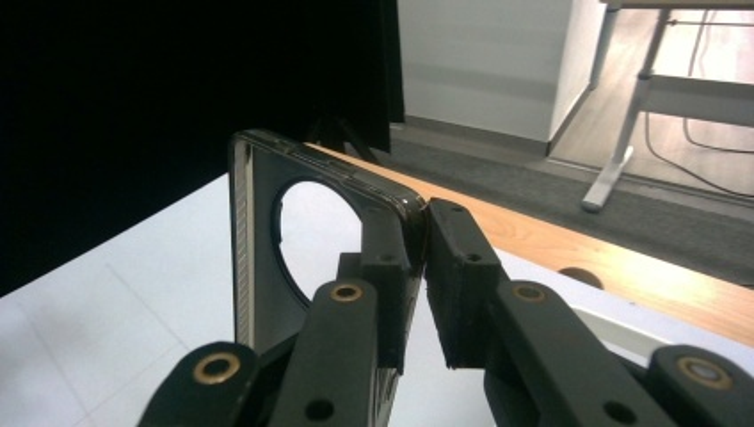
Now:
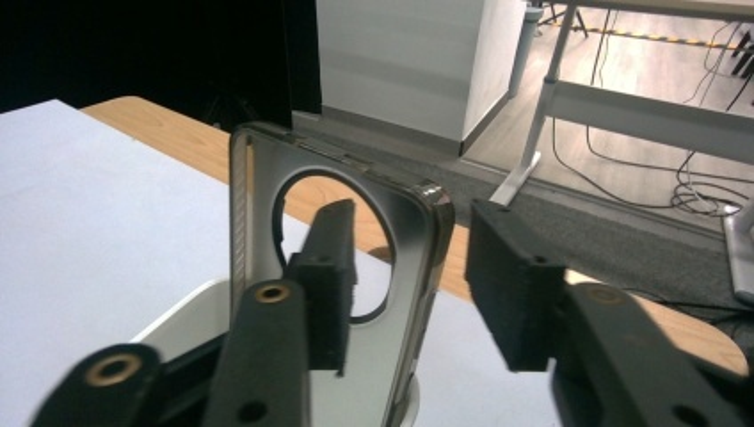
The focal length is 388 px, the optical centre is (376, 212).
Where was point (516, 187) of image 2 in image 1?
[610, 184]
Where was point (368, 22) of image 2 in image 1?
[452, 35]
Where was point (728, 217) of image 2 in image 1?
out of view
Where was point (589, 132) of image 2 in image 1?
[686, 122]
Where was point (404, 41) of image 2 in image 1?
[488, 50]
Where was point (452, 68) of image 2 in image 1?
[537, 72]
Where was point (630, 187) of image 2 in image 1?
[739, 177]
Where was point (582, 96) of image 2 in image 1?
[679, 89]
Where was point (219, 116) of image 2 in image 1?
[322, 136]
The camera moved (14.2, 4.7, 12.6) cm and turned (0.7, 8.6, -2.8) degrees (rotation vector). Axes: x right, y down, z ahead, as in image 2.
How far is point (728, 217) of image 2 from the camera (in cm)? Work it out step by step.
Match in image 1: out of view, so can't triangulate
Depth by eye: about 138.5 cm
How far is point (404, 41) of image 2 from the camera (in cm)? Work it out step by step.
Match in image 1: (488, 50)
Lens distortion: small
Corrected for the turn = (488, 50) rotated by (-0.7, -8.6, 2.8) degrees = (434, 65)
Shift in x = 434 - 404 = 30 px
Pixels from centre = 434 - 376 = 58 px
Depth = (focal length * move right - pixels from centre * move ahead) / shift = (388 * 14.2 - 58 * 12.6) / 30 = (5509.6 - 730.8) / 30 = 4778.8 / 30 = 159.3 cm
